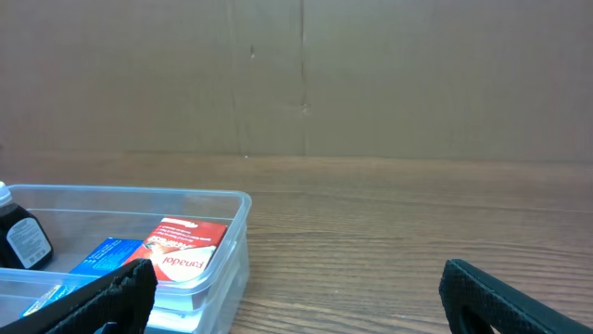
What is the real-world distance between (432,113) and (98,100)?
0.728m

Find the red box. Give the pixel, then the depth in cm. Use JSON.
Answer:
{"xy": [185, 246], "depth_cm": 28.7}

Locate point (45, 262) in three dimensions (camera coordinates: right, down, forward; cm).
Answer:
(-31.5, 12.2, 37.8)

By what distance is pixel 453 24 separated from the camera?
0.514 m

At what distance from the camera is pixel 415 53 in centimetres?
54.2

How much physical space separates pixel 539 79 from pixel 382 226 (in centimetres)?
40.4

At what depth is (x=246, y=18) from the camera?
56.6cm

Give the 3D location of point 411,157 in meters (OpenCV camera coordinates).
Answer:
(0.241, -0.017, 0.613)

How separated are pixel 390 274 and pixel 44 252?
42.0 cm

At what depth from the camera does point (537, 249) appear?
0.357m

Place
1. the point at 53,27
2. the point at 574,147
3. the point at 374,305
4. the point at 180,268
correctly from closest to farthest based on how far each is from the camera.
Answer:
the point at 180,268 < the point at 374,305 < the point at 574,147 < the point at 53,27

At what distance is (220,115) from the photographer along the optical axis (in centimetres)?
65.5

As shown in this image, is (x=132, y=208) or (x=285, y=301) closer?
(x=285, y=301)

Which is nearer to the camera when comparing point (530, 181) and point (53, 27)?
point (530, 181)

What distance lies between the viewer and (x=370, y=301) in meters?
0.305

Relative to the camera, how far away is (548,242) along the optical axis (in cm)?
36.6

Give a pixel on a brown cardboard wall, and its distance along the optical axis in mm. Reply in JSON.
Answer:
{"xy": [306, 75], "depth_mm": 592}

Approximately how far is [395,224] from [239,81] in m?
0.412

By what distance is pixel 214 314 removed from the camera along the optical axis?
0.861 ft
